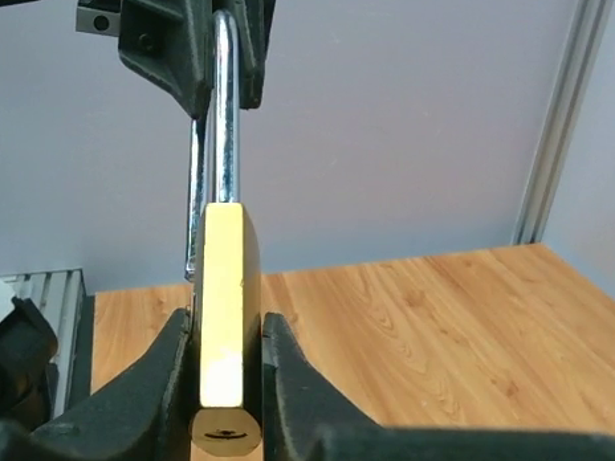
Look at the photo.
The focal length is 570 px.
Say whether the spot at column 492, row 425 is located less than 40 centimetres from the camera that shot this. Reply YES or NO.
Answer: NO
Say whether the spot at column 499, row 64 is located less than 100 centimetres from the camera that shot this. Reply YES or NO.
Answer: YES
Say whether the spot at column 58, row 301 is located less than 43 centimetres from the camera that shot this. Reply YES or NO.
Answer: NO
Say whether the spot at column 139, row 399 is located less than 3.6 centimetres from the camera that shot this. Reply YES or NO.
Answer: NO
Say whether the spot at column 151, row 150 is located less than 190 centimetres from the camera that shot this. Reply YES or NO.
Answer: YES
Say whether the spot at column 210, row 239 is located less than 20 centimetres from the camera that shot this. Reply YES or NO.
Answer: YES
